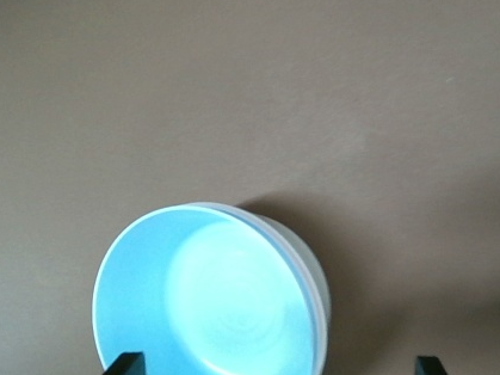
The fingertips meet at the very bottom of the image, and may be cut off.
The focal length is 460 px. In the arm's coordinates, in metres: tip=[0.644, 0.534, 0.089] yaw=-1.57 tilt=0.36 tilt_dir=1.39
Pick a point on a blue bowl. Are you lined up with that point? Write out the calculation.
Blue bowl: at (210, 288)
Going straight down, the gripper lands at: (354, 298)
Offset right in the picture ≈ -0.079 m
Offset up in the picture ≈ 0.005 m
Picture right, in the arm's axes = (cos(yaw), sin(yaw)) = (cos(-1.57), sin(-1.57)) = (0.001, -1.000)
Picture up, in the arm's axes = (-sin(yaw), cos(yaw)) = (1.000, 0.001)
Move = offset right × picture right + offset up × picture up = -0.079 × (0.001, -1.000) + 0.005 × (1.000, 0.001) = (0.005, 0.079) m
Target = tip + move = (0.644, 0.534) + (0.005, 0.079) = (0.649, 0.613) m
Length of the move = √(0.005² + 0.079²) = 0.079 m
Lined up (within 0.02 m)? 0.079 ≥ 0.02, so no
